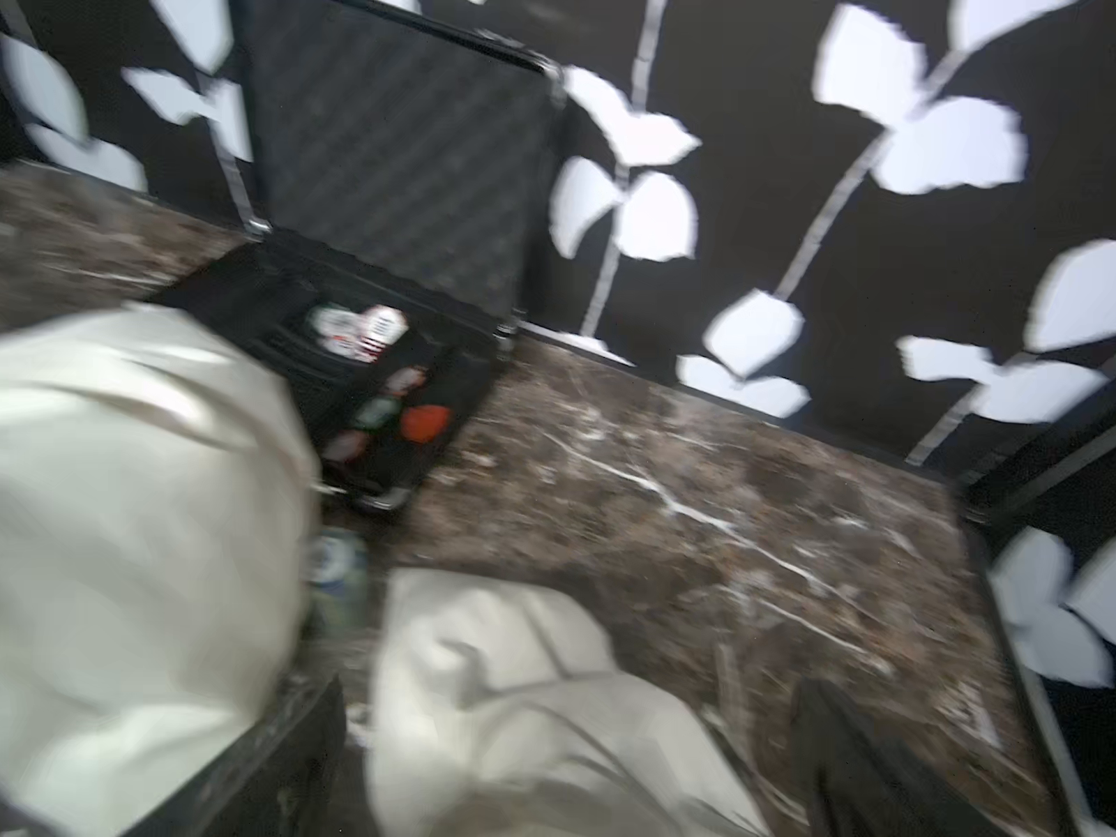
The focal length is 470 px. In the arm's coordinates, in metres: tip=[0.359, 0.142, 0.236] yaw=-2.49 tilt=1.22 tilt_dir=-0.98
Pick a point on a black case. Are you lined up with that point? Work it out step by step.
Black case: pixel (402, 117)
Spot straight below the gripper: (512, 799)
Error right in the picture ≈ -0.132 m
Error up in the picture ≈ 0.417 m
Picture right, in the arm's axes = (cos(yaw), sin(yaw)) = (cos(-2.49), sin(-2.49)) = (-0.795, -0.606)
Picture up, in the arm's axes = (-sin(yaw), cos(yaw)) = (0.606, -0.795)
Move = error right × picture right + error up × picture up = -0.132 × (-0.795, -0.606) + 0.417 × (0.606, -0.795) = (0.358, -0.252) m
Goal = tip + move = (0.359, 0.142) + (0.358, -0.252) = (0.717, -0.110) m
Length of the move = √(0.358² + (-0.252)²) = 0.438 m
Lined up (within 0.02 m)? 0.438 ≥ 0.02, so no
